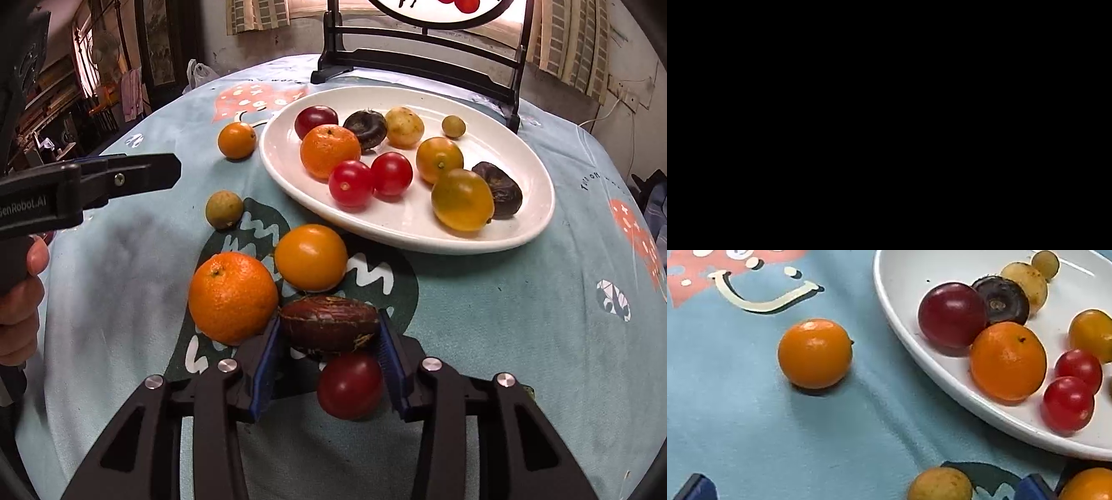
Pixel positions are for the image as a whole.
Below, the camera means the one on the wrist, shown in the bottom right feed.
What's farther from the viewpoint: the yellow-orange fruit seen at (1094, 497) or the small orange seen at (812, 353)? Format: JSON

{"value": "small orange"}

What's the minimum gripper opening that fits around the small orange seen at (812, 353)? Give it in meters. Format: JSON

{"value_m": 0.039}

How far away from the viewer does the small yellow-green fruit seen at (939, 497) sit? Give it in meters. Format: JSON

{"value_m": 0.156}

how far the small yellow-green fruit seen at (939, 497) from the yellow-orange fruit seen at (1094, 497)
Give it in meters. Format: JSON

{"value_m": 0.076}

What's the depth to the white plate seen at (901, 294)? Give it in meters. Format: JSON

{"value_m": 0.257}

